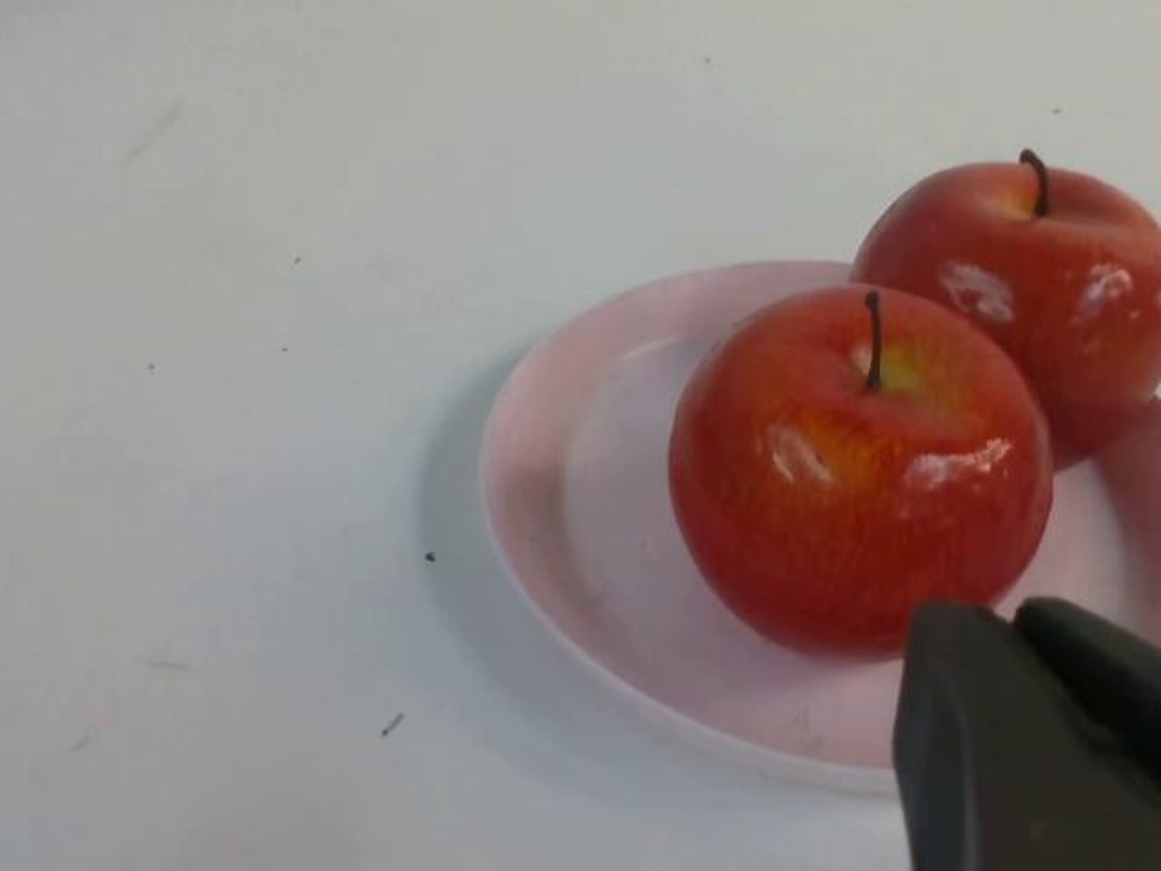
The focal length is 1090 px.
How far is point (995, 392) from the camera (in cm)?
21.0
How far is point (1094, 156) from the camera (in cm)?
43.0
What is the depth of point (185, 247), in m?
0.393
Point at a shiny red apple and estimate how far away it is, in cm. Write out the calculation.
Pixel: (860, 458)
Opposite edges: (692, 551), (1024, 379)
Apparent size = sqrt((1024 - 692)^2 + (551 - 379)^2) = 374 px
Real size: about 7.4 cm
Depth = focal length * real size / apparent size = 1090 * 7.4 / 374 = 21.6 cm
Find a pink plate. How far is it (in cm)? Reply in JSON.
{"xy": [586, 536], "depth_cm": 28.0}
